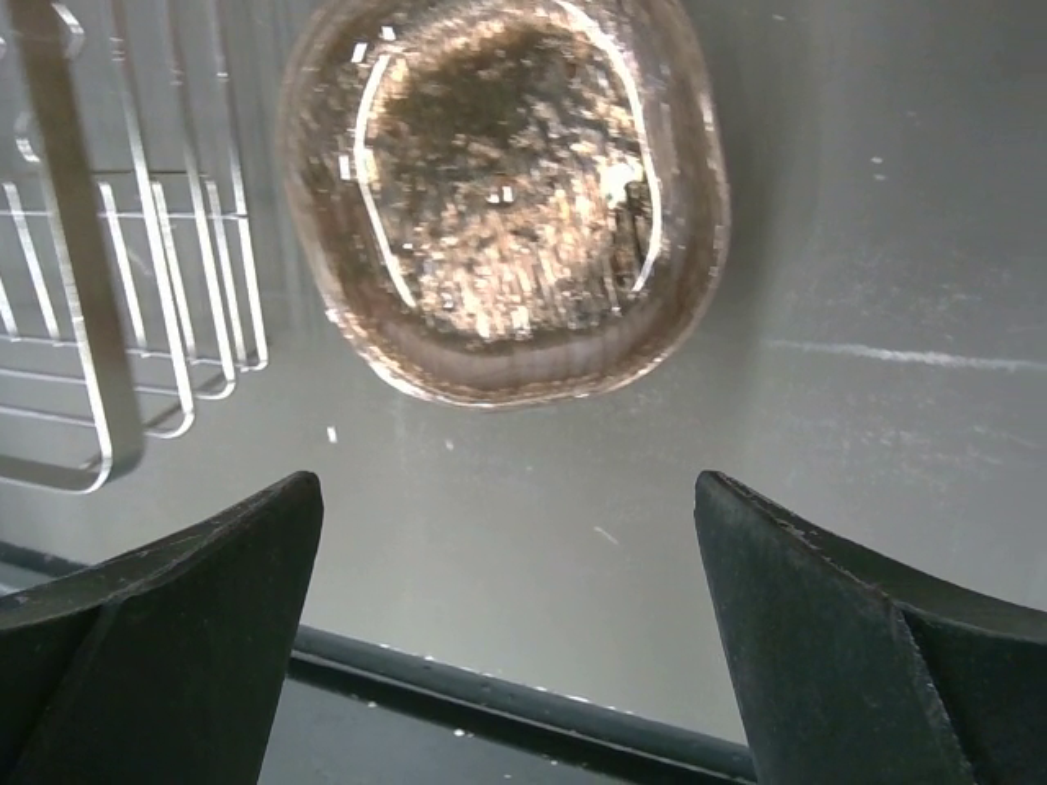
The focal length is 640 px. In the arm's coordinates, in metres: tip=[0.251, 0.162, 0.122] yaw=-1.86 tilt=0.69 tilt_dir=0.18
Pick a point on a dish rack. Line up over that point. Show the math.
Dish rack: pixel (92, 211)
Where the gripper would land: (587, 402)
Offset right in the picture ~ -0.124 m
Offset up in the picture ~ 0.060 m
Picture right, in the arm's axes = (cos(yaw), sin(yaw)) = (cos(-1.86), sin(-1.86)) = (-0.285, -0.958)
Picture up, in the arm's axes = (-sin(yaw), cos(yaw)) = (0.958, -0.285)
Move = offset right * picture right + offset up * picture up = -0.124 * (-0.285, -0.958) + 0.060 * (0.958, -0.285) = (0.093, 0.102) m
Target = tip + move = (0.251, 0.162) + (0.093, 0.102) = (0.344, 0.264) m
Length of the move = sqrt(0.093**2 + 0.102**2) = 0.138 m
Lined up before the move (within 0.02 m)? 0.138 >= 0.02, so no
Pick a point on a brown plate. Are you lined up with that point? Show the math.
Brown plate: pixel (507, 180)
Where the gripper would land: (587, 402)
Offset right in the picture ~ -0.032 m
Offset up in the picture ~ 0.072 m
Picture right, in the arm's axes = (cos(yaw), sin(yaw)) = (cos(-1.86), sin(-1.86)) = (-0.285, -0.958)
Picture up, in the arm's axes = (-sin(yaw), cos(yaw)) = (0.958, -0.285)
Move = offset right * picture right + offset up * picture up = -0.032 * (-0.285, -0.958) + 0.072 * (0.958, -0.285) = (0.078, 0.010) m
Target = tip + move = (0.251, 0.162) + (0.078, 0.010) = (0.329, 0.172) m
Length of the move = sqrt(0.078**2 + 0.010**2) = 0.079 m
Lined up (within 0.02 m)? 0.079 >= 0.02, so no
